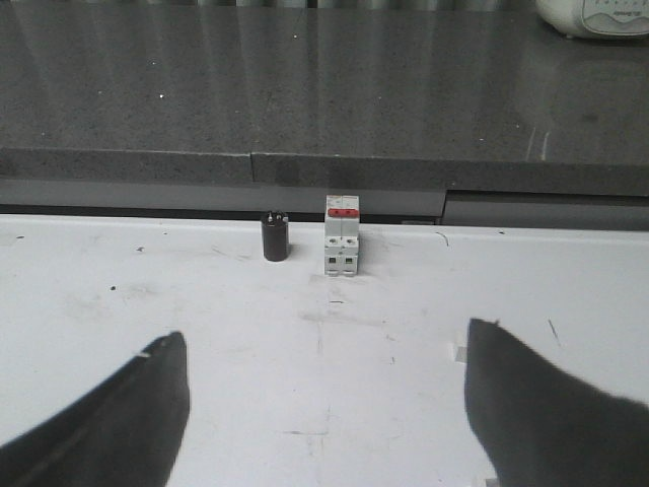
whats closer to the camera the surface at (413, 166) or the surface at (512, 78)
A. the surface at (512, 78) B. the surface at (413, 166)
-> B. the surface at (413, 166)
Can you tell me whether the surface at (136, 273) or the surface at (435, 364) is closer to the camera?
A. the surface at (435, 364) B. the surface at (136, 273)
-> A. the surface at (435, 364)
From the camera, how far is the surface at (140, 203)?
A. 1844 millimeters B. 3181 millimeters C. 1069 millimeters D. 619 millimeters
-> D. 619 millimeters
Please determine how far apart the surface at (23, 276) and the surface at (140, 203) are.
A. 348 millimeters B. 149 millimeters C. 532 millimeters D. 228 millimeters
-> B. 149 millimeters
What's the 3D distance the surface at (543, 175) to the surface at (136, 273)?
A. 151 millimeters B. 262 millimeters C. 456 millimeters
-> C. 456 millimeters
